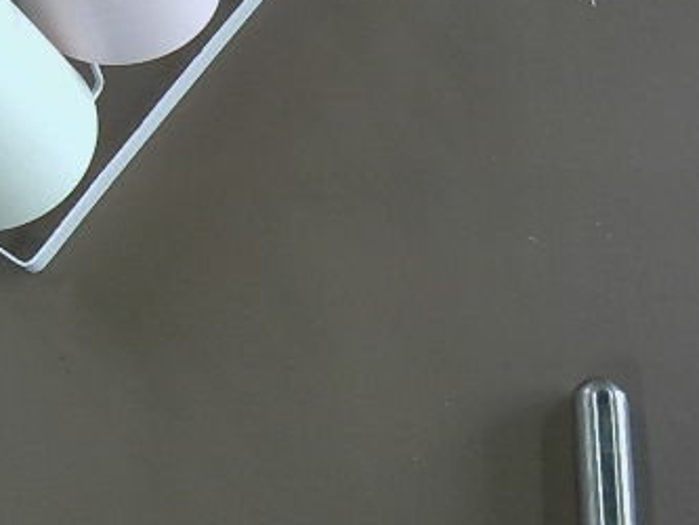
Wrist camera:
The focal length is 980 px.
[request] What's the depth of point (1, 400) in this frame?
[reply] 0.423 m.
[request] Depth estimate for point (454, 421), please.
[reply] 0.425 m.
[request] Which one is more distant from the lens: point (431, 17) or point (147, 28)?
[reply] Point (431, 17).
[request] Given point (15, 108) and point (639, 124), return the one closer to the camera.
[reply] Point (15, 108).
